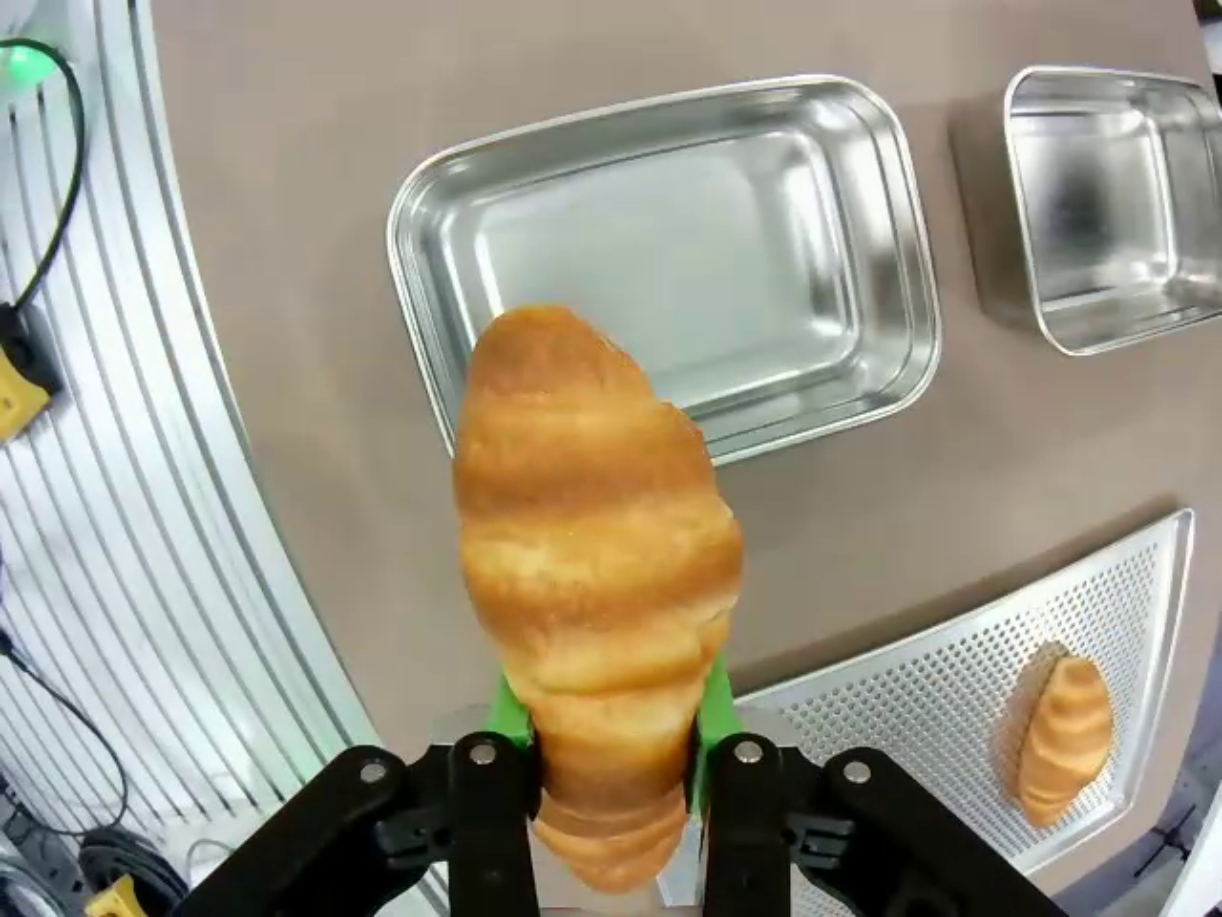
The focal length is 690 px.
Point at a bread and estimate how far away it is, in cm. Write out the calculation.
Pixel: (596, 575)
Opposite edges: (477, 615), (741, 573)
Span in the image = sqrt((741 - 477)^2 + (615 - 573)^2) = 267 px
True span ≈ 4.4 cm
Depth = focal length * true span / span in the image = 690 * 4.4 / 267 = 11.4 cm
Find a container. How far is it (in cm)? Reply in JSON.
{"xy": [764, 251], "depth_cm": 27.3}
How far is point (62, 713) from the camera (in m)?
0.44
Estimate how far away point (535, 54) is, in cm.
24.3
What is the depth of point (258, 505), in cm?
41.6
